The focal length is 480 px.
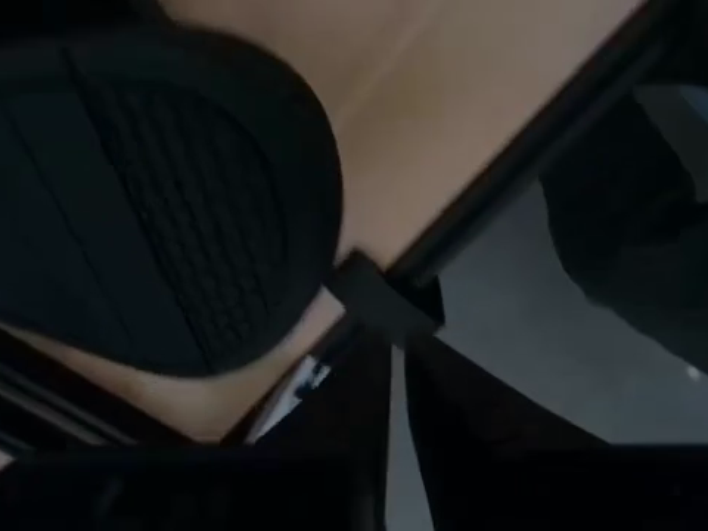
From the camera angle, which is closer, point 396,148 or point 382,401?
point 382,401

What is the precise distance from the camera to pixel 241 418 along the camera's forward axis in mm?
298

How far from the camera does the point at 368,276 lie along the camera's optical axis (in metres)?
0.236

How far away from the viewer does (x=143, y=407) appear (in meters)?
0.301

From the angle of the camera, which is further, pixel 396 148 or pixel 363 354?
pixel 396 148

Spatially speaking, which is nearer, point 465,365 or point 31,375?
point 465,365

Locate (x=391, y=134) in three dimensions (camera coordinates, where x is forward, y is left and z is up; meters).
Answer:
(0.208, -0.016, 0.057)

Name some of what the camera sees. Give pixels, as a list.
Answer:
- black ridged sole [130,208]

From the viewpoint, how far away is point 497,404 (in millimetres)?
67

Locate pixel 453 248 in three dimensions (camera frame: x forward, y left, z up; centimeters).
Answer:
(23.3, -4.8, 0.8)

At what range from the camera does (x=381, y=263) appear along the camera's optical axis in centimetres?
23.9

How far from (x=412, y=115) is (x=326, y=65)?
4.1 cm

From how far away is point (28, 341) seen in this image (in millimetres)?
278

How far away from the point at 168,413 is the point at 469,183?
0.231 metres

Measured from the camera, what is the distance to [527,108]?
0.651 feet

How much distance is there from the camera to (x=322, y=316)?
25.6 cm

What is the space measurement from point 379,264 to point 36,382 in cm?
21.9
